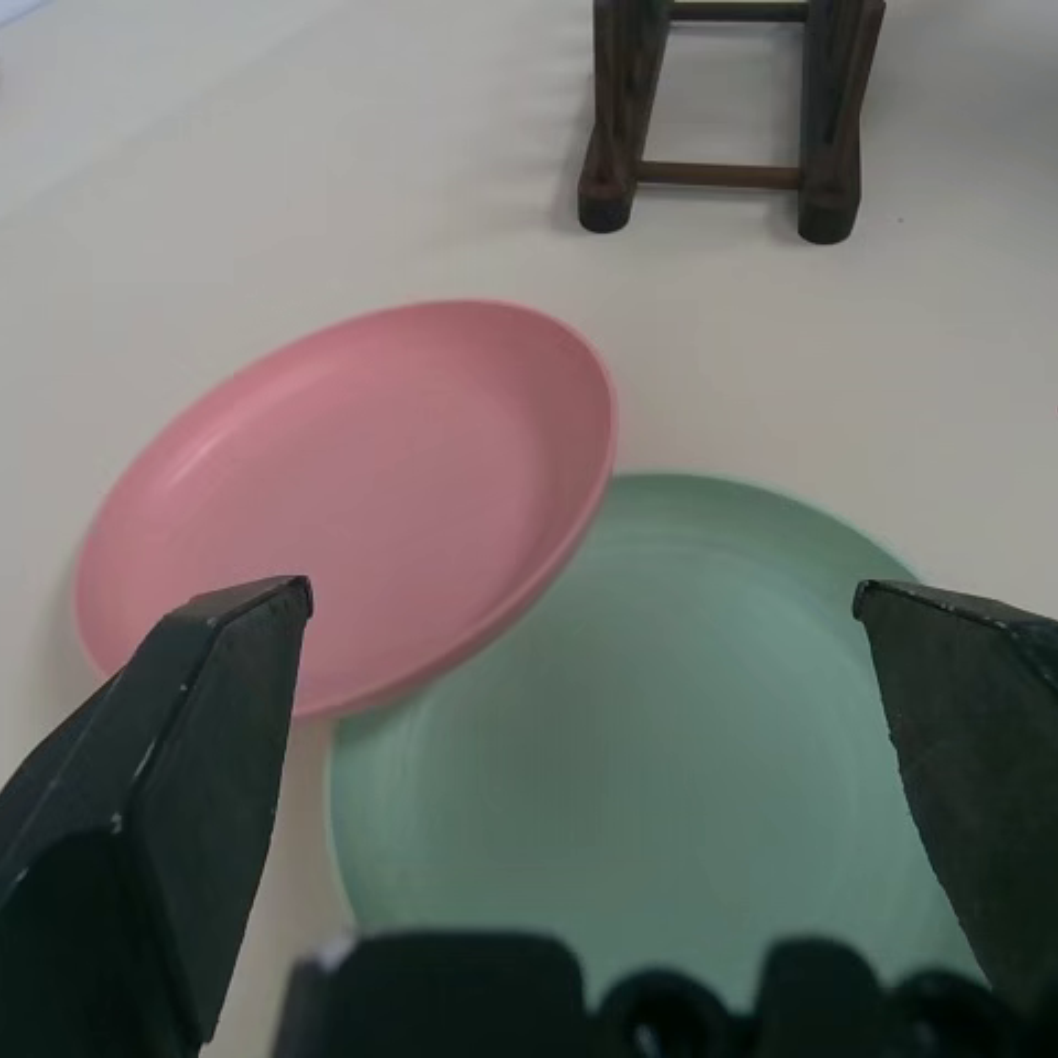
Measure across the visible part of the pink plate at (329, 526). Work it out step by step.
Real size ≈ 18.4 cm
Edge pixels: (87, 647), (610, 386)
Apparent size = √((610 − 87)² + (647 − 386)²) = 585 px
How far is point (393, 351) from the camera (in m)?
0.344
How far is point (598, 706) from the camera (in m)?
0.258
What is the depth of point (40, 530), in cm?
33.0
